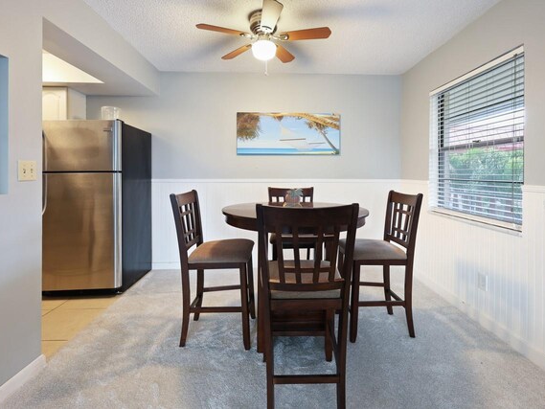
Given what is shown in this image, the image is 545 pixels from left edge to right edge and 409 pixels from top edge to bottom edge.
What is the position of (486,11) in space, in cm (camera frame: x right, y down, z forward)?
(156, -141, 230)

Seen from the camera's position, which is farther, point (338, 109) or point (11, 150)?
point (338, 109)

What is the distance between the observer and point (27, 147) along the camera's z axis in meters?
1.75

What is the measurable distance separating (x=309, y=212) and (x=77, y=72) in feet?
10.2

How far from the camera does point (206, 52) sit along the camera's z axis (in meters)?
3.19

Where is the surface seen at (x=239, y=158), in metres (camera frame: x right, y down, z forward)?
(-0.38, -0.55, 3.85)

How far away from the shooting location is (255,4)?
2.32 meters

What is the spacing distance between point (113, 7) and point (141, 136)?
1.32 meters

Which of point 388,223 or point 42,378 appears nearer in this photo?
point 42,378

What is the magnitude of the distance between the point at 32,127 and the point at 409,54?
3.18 m

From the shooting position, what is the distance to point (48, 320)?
2.53 m

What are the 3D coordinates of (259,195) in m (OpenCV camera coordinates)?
(-0.16, -0.10, 3.87)

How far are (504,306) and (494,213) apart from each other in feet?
2.17

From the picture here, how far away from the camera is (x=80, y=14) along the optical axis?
2.28 m

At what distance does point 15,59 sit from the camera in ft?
5.42

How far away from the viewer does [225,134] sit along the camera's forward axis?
3838 mm

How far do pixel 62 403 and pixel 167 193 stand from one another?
8.31ft

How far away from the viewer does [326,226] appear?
1.41 meters

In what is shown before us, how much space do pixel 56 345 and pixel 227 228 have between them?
2.06 metres

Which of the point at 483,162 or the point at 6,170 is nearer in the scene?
the point at 6,170

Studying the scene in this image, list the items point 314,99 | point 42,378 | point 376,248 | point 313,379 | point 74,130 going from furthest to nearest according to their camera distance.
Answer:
point 314,99 > point 74,130 > point 376,248 > point 42,378 > point 313,379

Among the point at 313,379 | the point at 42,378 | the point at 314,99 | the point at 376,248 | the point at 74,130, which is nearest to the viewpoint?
the point at 313,379

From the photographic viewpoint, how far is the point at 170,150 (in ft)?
12.6
